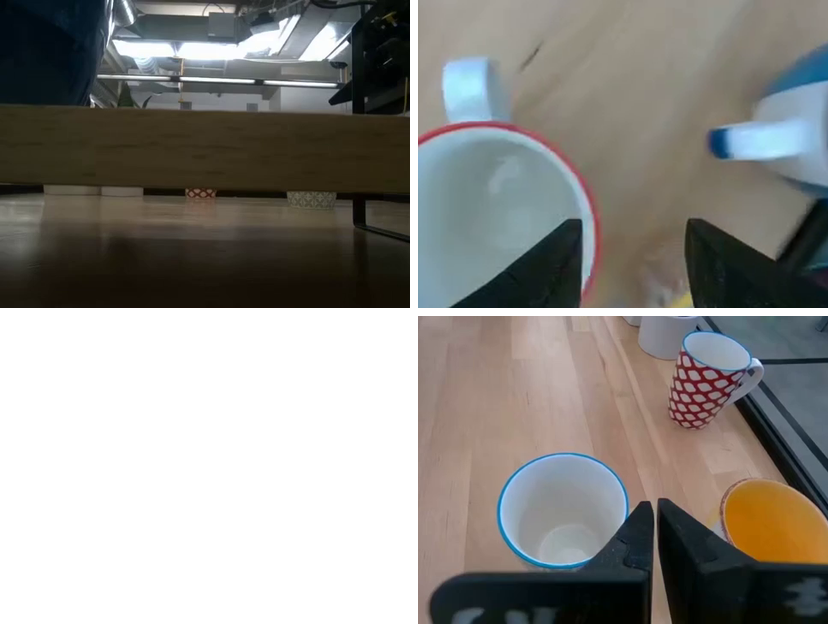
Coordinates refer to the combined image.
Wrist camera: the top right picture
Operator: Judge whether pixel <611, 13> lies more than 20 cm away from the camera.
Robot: Yes
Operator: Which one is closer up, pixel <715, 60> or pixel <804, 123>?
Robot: Pixel <804, 123>
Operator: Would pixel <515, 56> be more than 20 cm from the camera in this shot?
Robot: Yes
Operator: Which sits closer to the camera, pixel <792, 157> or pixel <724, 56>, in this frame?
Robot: Pixel <792, 157>
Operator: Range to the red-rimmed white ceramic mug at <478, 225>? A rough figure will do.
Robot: 25 cm
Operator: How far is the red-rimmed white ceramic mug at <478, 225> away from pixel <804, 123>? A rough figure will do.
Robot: 19 cm
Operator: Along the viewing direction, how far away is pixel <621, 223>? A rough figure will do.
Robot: 27 cm
